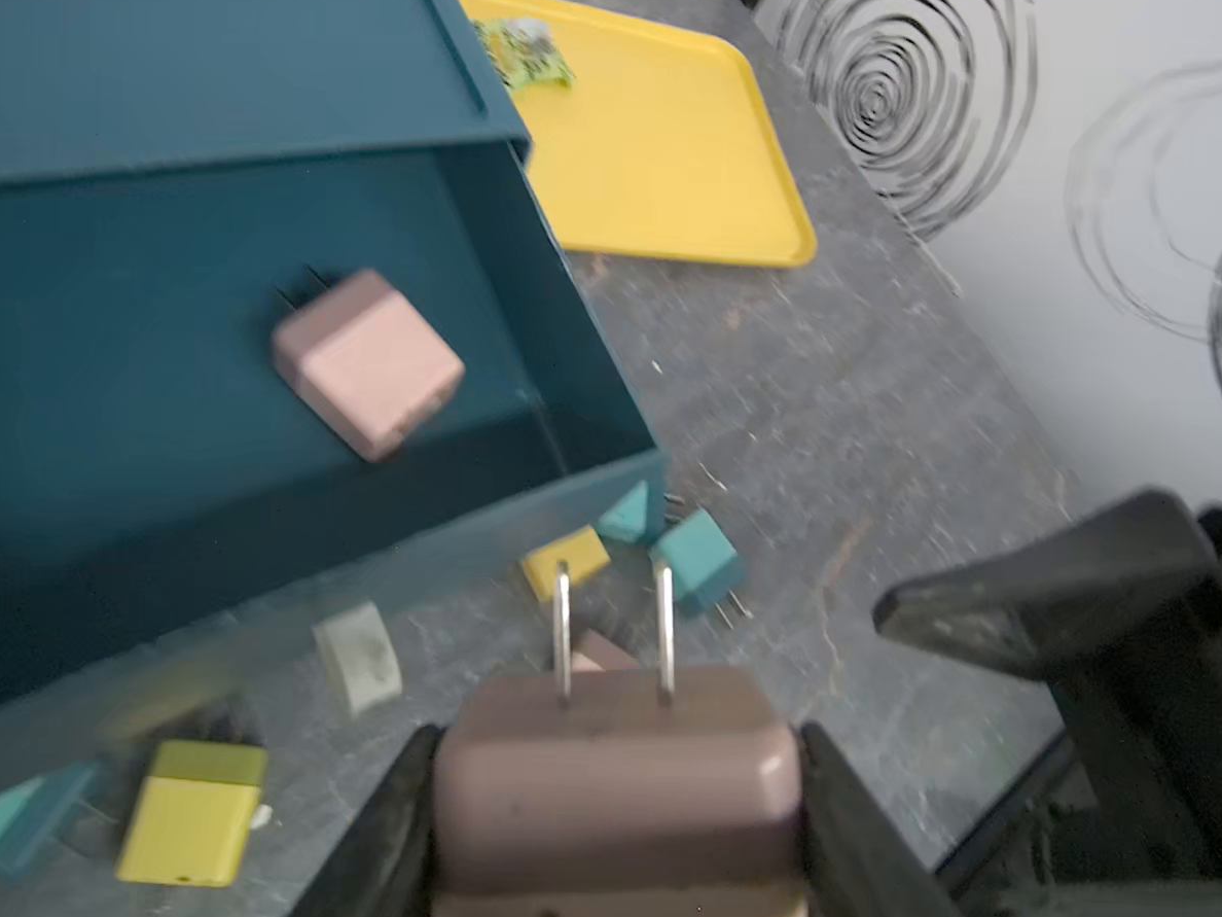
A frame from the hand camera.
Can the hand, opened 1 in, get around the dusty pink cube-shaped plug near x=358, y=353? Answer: No.
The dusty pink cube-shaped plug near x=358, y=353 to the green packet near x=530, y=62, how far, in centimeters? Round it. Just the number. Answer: 43
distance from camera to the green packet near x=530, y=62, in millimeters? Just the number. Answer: 581
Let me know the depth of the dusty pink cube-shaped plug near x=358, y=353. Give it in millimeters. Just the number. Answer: 218
